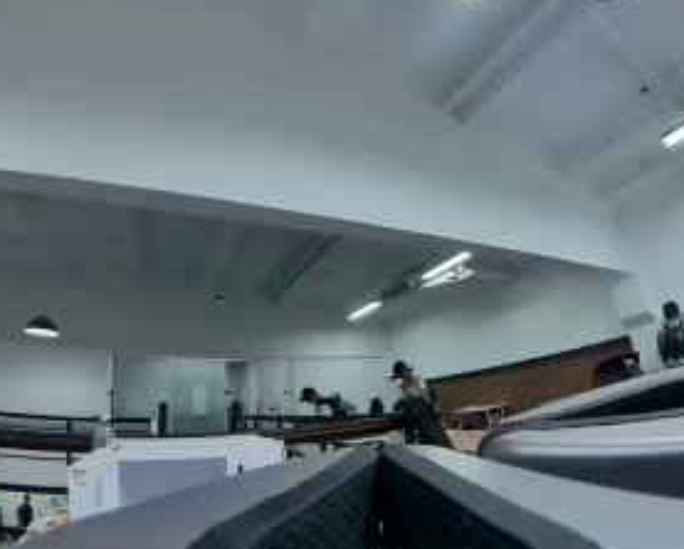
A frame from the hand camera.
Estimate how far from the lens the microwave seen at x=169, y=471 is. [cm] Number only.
87.8
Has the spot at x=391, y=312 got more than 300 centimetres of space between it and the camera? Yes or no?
yes
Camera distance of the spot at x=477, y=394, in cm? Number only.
584.4
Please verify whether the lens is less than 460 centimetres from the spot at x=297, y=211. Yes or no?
yes
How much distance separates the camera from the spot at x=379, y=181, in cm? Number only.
245.7
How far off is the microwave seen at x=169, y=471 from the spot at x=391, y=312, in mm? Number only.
5598
